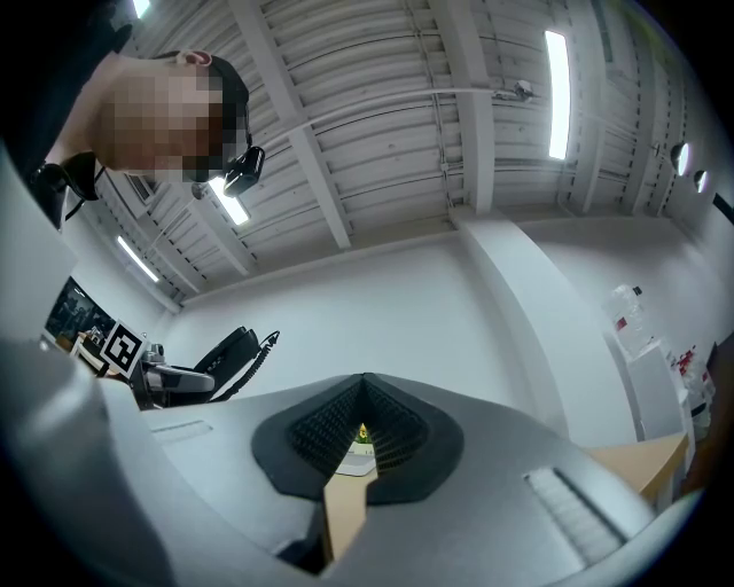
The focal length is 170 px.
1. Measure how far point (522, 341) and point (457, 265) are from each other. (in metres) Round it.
0.9
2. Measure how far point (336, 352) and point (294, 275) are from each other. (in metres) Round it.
1.4
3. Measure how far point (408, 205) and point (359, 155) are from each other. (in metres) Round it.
0.8
